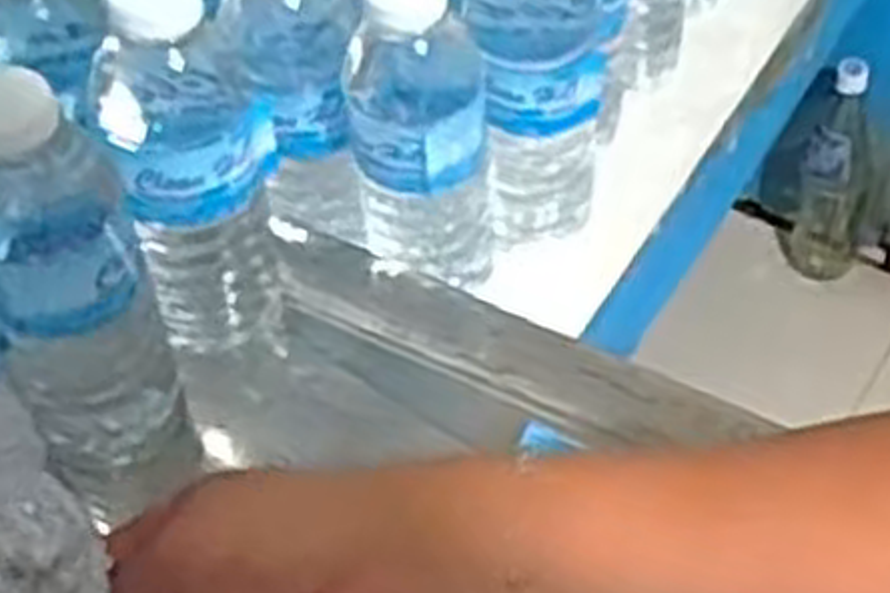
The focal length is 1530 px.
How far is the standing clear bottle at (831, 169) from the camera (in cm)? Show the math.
Edge pixels: (859, 57), (815, 280)
Physical size ≈ 24.9 cm
Apparent size = √((859 - 815)² + (280 - 57)²) = 227 px
Distance = focal length · physical size / apparent size = 1530 · 24.9 / 227 = 167.8 cm
